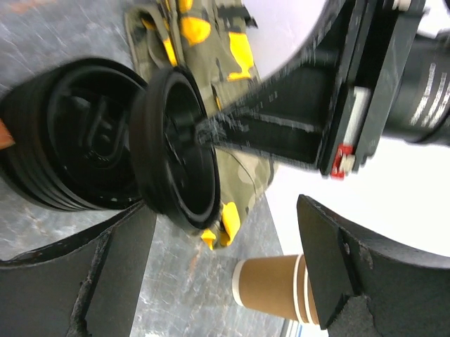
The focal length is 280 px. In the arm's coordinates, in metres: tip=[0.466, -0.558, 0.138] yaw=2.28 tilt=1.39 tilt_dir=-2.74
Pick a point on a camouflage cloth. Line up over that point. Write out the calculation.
Camouflage cloth: at (195, 34)
Going straight down, the gripper lands at: (209, 206)
Gap right in the picture ≈ 0.050 m, after correcting for the viewing angle (in raw pixels, the point is left of the landing spot)
Gap up in the picture ≈ 0.196 m
Picture right, in the arm's axes = (cos(yaw), sin(yaw)) = (cos(2.28), sin(2.28)) = (-0.651, 0.759)
Picture up, in the arm's axes = (-sin(yaw), cos(yaw)) = (-0.759, -0.651)
Move = gap right × picture right + gap up × picture up = 0.050 × (-0.651, 0.759) + 0.196 × (-0.759, -0.651) = (-0.181, -0.090) m
New position = tip + move = (0.466, -0.558) + (-0.181, -0.090) = (0.285, -0.648) m
Length of the move = √((-0.181)² + (-0.090)²) = 0.202 m
Lined up before the move (within 0.02 m)? 0.202 ≥ 0.02, so no
